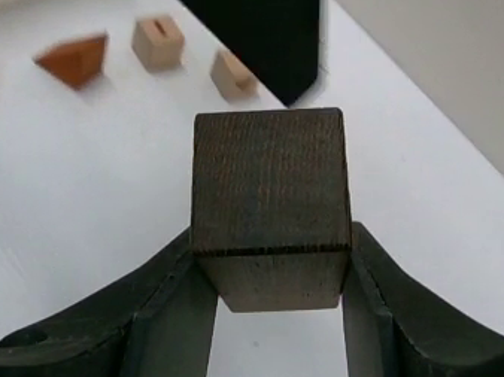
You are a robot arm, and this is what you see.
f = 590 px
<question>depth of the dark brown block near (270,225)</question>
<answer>roughly 11.0 cm</answer>
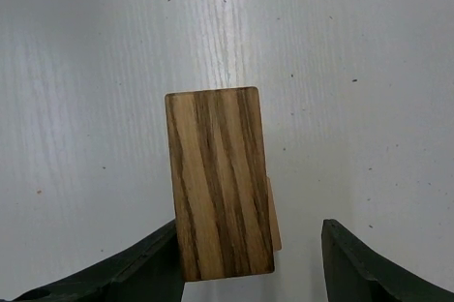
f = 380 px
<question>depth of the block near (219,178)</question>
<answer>roughly 12.0 cm</answer>
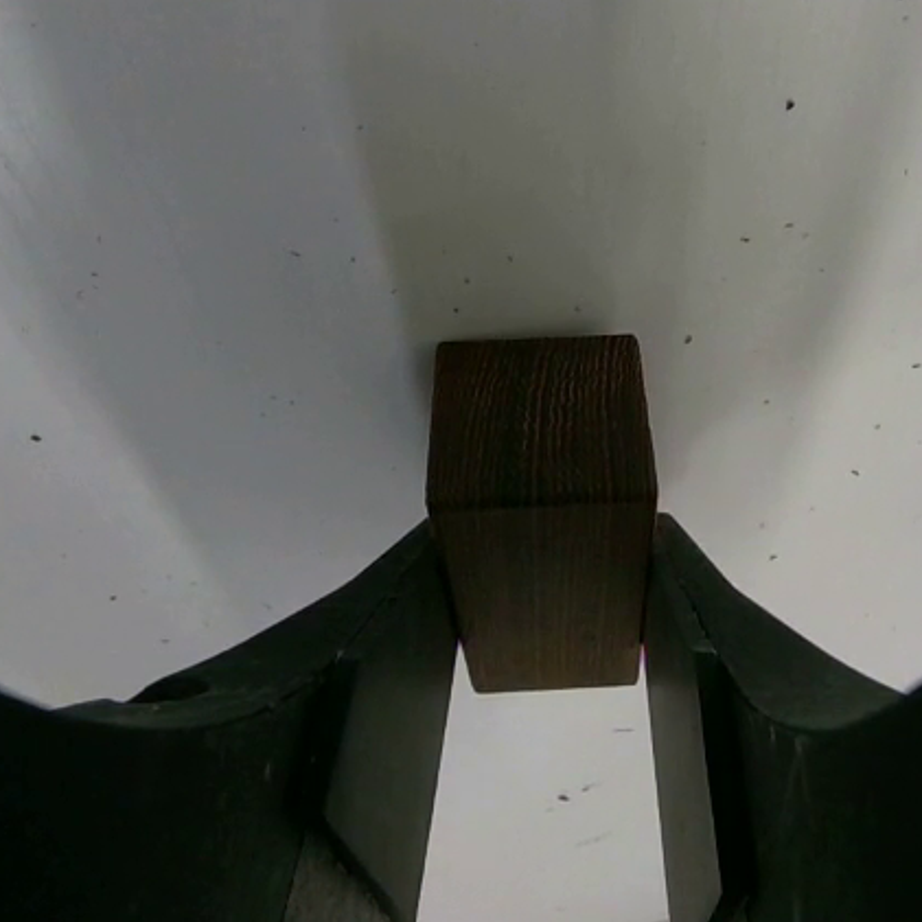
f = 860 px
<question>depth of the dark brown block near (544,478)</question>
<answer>roughly 11.0 cm</answer>
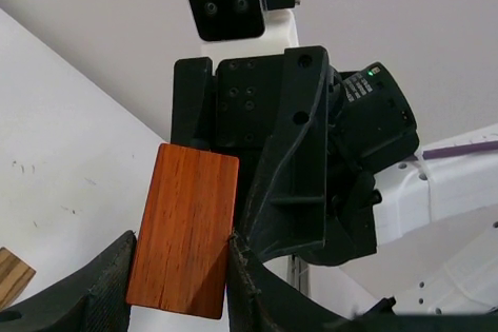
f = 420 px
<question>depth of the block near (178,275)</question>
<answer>roughly 13.1 cm</answer>
